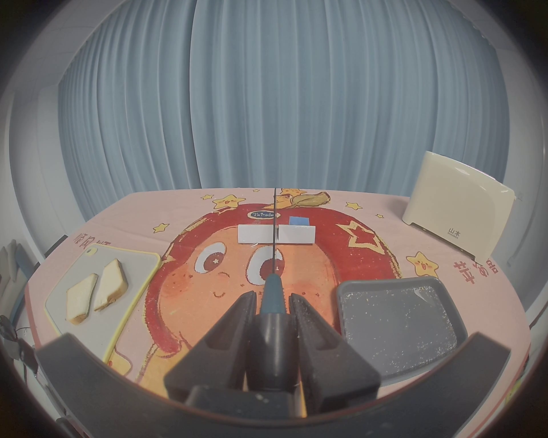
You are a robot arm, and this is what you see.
From the camera's viewpoint, is pixel (217,168) closer in than pixel (346,98)? (Y/N) N
Range to pixel (404,167), in centimetres? Somewhere near 76.2 cm.
Camera distance of pixel (288,96), in centimetres? Estimated at 65.7 cm.
